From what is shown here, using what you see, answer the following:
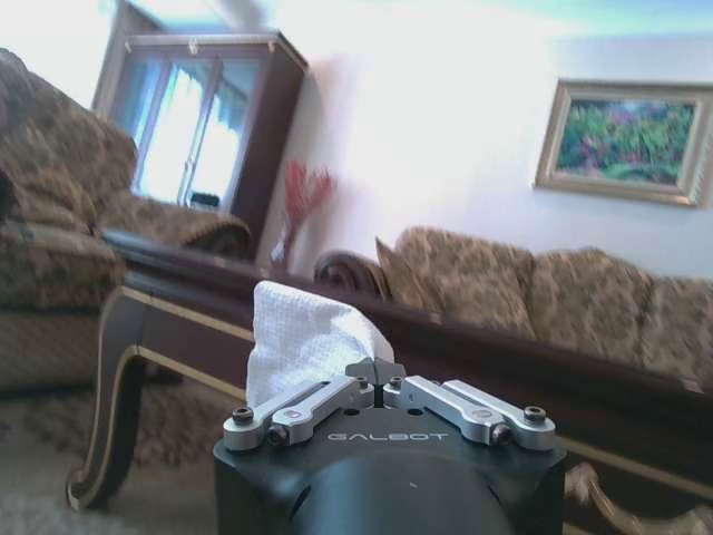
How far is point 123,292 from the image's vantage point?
803mm

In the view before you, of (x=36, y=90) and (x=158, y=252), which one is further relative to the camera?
(x=36, y=90)

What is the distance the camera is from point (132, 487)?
89.4 cm

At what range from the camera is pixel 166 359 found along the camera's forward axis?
2.428ft

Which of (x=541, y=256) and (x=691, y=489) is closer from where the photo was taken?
(x=691, y=489)

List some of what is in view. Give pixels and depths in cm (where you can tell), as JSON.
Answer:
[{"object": "paper", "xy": [299, 334]}, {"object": "table", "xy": [167, 299], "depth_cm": 75.4}]

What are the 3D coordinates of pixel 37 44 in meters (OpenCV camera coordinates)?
(-2.283, -1.653, 3.146)

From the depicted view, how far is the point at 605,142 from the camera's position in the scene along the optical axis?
239.7cm

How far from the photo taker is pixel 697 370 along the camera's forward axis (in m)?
1.783

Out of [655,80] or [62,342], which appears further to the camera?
[655,80]

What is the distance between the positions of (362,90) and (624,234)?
191.7 cm

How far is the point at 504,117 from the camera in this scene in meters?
2.652

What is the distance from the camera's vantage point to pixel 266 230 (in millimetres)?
3246

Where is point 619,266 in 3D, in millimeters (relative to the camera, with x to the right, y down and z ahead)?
(1299, -19, 2088)

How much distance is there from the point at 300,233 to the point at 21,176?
71.81 inches

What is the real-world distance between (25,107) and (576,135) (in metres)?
2.612

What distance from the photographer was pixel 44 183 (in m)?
1.473

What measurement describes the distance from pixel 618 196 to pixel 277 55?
2.319 metres
